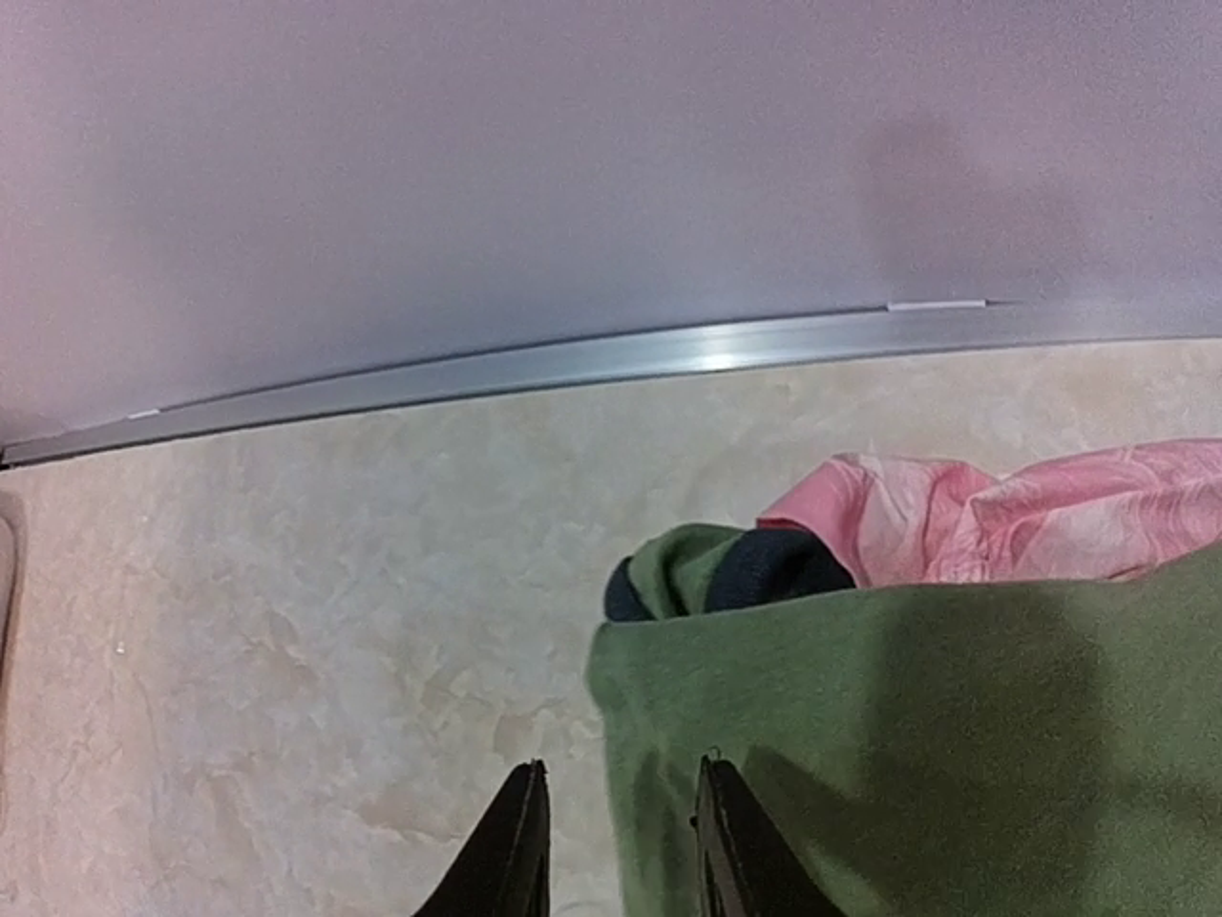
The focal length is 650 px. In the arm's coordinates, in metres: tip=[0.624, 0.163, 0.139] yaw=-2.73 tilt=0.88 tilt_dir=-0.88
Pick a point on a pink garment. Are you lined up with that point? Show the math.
Pink garment: pixel (1110, 514)
Spot straight below the gripper: (667, 776)
Error right in the picture ≈ 0.113 m
Error up in the picture ≈ 0.049 m
Picture right, in the arm's axes = (cos(yaw), sin(yaw)) = (cos(-2.73), sin(-2.73)) = (-0.916, -0.400)
Picture up, in the arm's axes = (-sin(yaw), cos(yaw)) = (0.400, -0.916)
Move = error right · picture right + error up · picture up = 0.113 · (-0.916, -0.400) + 0.049 · (0.400, -0.916) = (-0.084, -0.090) m
New position = tip + move = (0.624, 0.163) + (-0.084, -0.090) = (0.540, 0.073) m
Distance to move = √((-0.084)² + (-0.090)²) = 0.123 m
Lined up (within 0.02 m)? 0.123 ≥ 0.02, so no
